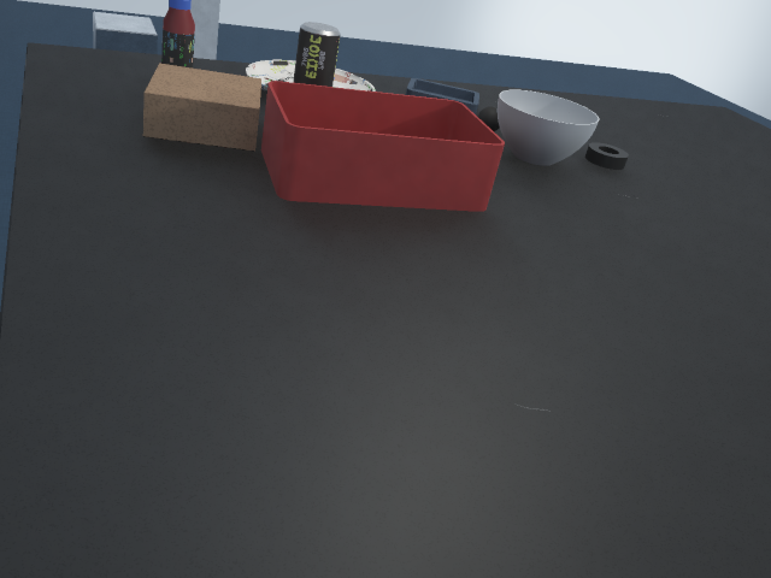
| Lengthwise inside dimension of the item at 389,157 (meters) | 0.25 |
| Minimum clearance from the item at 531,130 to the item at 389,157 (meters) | 0.09 |
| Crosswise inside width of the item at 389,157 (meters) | 0.15 |
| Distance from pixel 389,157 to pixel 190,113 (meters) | 0.25 |
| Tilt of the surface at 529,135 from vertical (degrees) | 21 |
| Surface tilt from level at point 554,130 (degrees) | 81 |
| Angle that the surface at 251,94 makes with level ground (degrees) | 0 |
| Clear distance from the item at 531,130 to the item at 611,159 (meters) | 0.04 |
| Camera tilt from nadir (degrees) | 60 |
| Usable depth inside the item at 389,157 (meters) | 0.08 |
